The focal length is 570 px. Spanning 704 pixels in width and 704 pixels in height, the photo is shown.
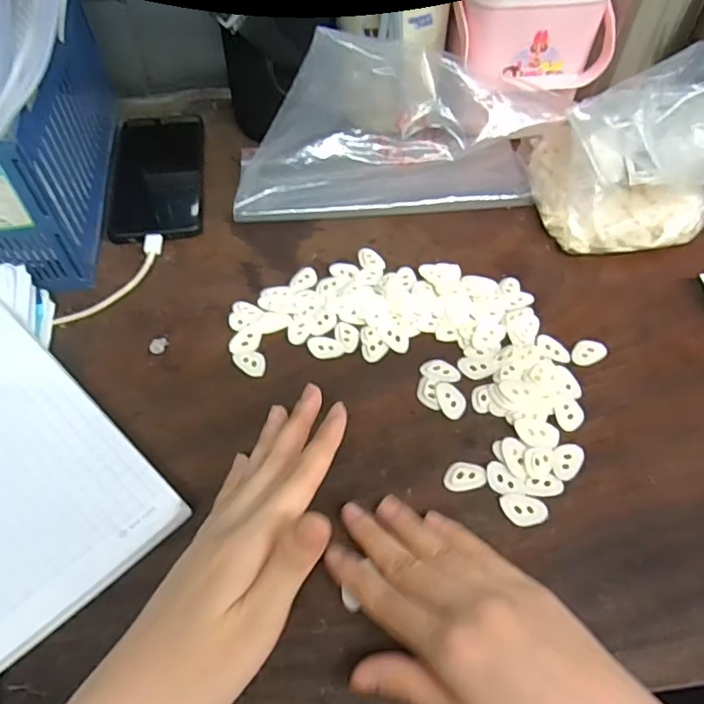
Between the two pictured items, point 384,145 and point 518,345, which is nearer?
point 518,345

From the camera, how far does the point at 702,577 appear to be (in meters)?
0.308

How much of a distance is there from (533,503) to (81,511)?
10.05 inches

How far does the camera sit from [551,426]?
14.26 inches

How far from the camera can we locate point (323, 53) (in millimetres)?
406

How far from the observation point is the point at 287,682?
283 mm

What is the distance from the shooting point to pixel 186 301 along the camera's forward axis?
42.8 cm

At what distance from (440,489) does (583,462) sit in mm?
91

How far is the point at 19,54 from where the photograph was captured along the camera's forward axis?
32.9cm

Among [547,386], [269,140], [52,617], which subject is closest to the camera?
[52,617]

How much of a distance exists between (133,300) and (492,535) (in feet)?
0.994

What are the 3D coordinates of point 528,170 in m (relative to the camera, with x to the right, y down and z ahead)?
(0.153, -0.158, 0.494)

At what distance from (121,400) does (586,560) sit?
0.302m

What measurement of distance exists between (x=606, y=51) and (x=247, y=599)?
497 mm

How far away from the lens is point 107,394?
38.0 cm

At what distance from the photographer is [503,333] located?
1.323ft

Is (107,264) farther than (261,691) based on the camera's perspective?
Yes

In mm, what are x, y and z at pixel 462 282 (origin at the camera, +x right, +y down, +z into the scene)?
(84, -53, 431)

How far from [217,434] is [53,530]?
10.4cm

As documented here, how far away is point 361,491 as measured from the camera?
340 millimetres

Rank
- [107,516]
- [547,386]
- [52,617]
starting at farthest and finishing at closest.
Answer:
[547,386], [107,516], [52,617]

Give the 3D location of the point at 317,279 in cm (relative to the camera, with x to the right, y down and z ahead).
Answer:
(-2.7, -5.6, 44.0)

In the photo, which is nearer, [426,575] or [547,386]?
[426,575]
